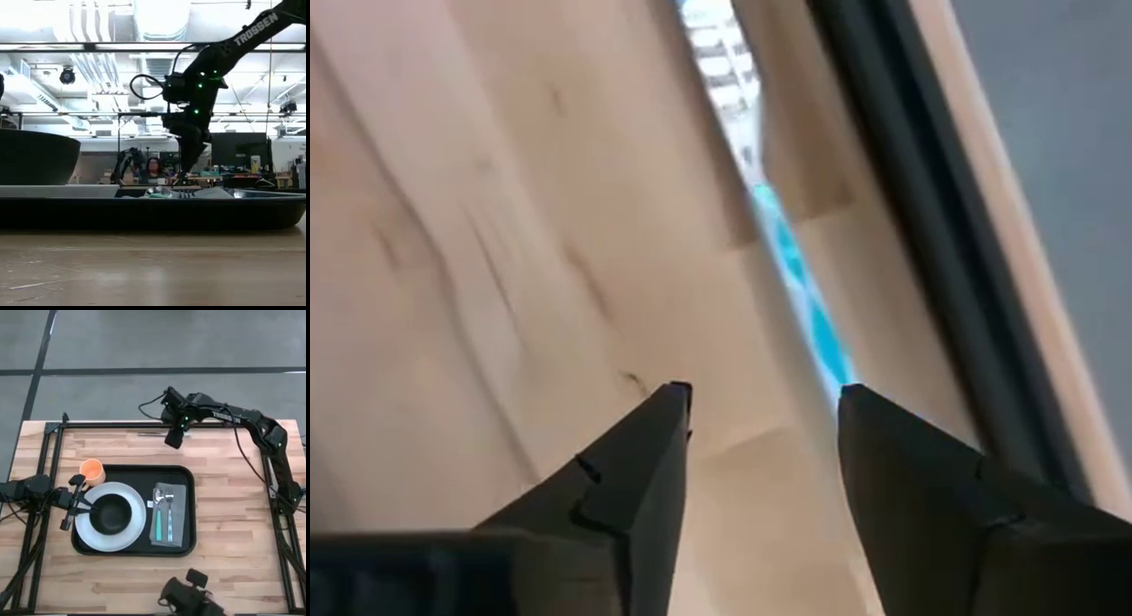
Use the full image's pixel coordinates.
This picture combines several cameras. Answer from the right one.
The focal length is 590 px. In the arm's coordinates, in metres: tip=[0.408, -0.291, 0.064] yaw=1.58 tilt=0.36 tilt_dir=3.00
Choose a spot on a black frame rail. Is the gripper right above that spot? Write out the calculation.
Black frame rail: pixel (938, 265)
Where the gripper would land: (739, 375)
Gap right in the picture ≈ 0.056 m
Gap up in the picture ≈ 0.033 m
Picture right, in the arm's axes = (cos(yaw), sin(yaw)) = (cos(1.58), sin(1.58)) = (-0.009, 1.000)
Picture up, in the arm's axes = (-sin(yaw), cos(yaw)) = (-1.000, -0.009)
Move = gap right · picture right + gap up · picture up = 0.056 · (-0.009, 1.000) + 0.033 · (-1.000, -0.009) = (-0.034, 0.056) m
New position = tip + move = (0.408, -0.291) + (-0.034, 0.056) = (0.374, -0.235) m
Length of the move = √((-0.034)² + 0.056²) = 0.066 m
Lined up (within 0.02 m)? 0.066 ≥ 0.02, so no
